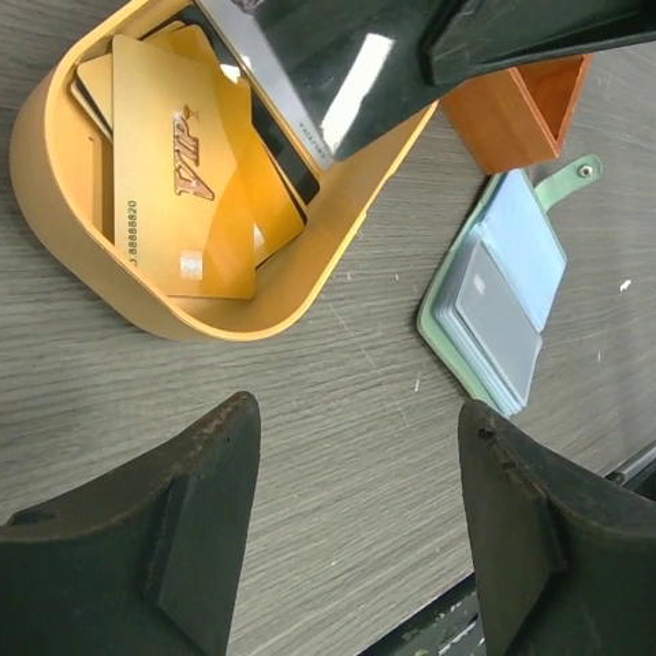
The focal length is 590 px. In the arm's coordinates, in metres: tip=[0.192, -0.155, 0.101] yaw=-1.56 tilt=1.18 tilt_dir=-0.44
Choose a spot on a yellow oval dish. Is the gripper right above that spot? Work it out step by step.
Yellow oval dish: at (55, 190)
Going straight down, the gripper lands at: (173, 401)
Offset right in the image ≈ -0.058 m
Offset up in the image ≈ 0.053 m
Image right, in the arm's axes = (cos(yaw), sin(yaw)) = (cos(-1.56), sin(-1.56)) = (0.011, -1.000)
Image up, in the arm's axes = (-sin(yaw), cos(yaw)) = (1.000, 0.011)
Move = offset right * image right + offset up * image up = -0.058 * (0.011, -1.000) + 0.053 * (1.000, 0.011) = (0.052, 0.059) m
New position = tip + move = (0.192, -0.155) + (0.052, 0.059) = (0.244, -0.096) m
Distance to move = sqrt(0.052^2 + 0.059^2) = 0.079 m
Lined up (within 0.02 m)? 0.079 >= 0.02, so no
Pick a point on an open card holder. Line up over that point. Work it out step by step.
Open card holder: at (498, 279)
Going straight down, the gripper lands at: (173, 401)
Offset right in the image ≈ 0.194 m
Offset up in the image ≈ 0.070 m
Image right, in the arm's axes = (cos(yaw), sin(yaw)) = (cos(-1.56), sin(-1.56)) = (0.011, -1.000)
Image up, in the arm's axes = (-sin(yaw), cos(yaw)) = (1.000, 0.011)
Move = offset right * image right + offset up * image up = 0.194 * (0.011, -1.000) + 0.070 * (1.000, 0.011) = (0.072, -0.193) m
New position = tip + move = (0.192, -0.155) + (0.072, -0.193) = (0.264, -0.348) m
Distance to move = sqrt(0.072^2 + (-0.193)^2) = 0.206 m
Lined up to begin with (within 0.02 m)? 0.206 >= 0.02, so no
